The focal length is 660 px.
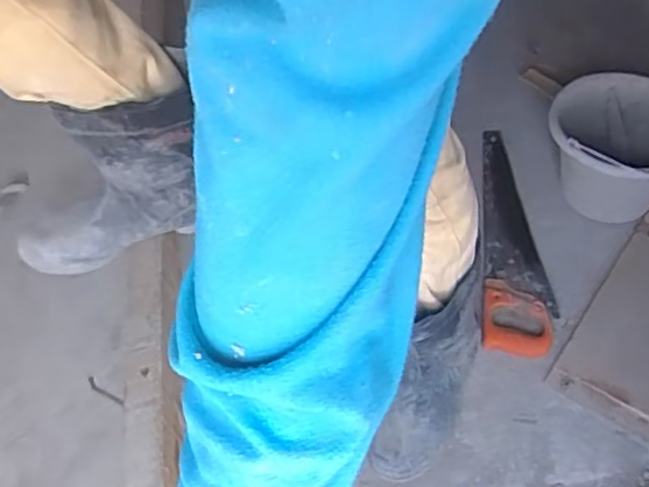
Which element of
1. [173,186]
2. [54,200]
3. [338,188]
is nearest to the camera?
[338,188]

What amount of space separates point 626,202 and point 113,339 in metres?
0.840

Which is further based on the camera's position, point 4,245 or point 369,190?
point 4,245

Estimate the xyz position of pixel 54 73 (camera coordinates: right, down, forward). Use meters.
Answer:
(-0.238, -0.151, 0.655)

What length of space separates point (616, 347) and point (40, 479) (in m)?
0.827

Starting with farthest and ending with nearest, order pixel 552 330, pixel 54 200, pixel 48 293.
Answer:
1. pixel 54 200
2. pixel 48 293
3. pixel 552 330

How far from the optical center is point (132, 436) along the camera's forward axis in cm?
68.6

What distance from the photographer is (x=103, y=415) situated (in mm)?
1012

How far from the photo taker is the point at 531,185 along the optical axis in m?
1.131

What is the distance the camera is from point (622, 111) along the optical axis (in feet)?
3.393

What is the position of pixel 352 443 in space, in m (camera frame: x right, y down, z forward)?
(0.012, 0.088, 0.288)

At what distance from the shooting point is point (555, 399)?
0.880 m

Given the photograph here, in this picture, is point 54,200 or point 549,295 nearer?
point 549,295

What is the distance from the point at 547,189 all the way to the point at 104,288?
0.762m

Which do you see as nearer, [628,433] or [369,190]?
[369,190]

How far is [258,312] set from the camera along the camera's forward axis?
0.815ft

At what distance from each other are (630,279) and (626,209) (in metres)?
0.116

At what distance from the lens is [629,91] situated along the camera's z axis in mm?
1037

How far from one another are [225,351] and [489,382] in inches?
28.73

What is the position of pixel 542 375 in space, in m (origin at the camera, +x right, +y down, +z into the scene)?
(0.311, 0.189, 0.905)

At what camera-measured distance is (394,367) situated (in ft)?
1.023

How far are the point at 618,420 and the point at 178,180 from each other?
645 millimetres

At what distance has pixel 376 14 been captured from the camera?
180 mm
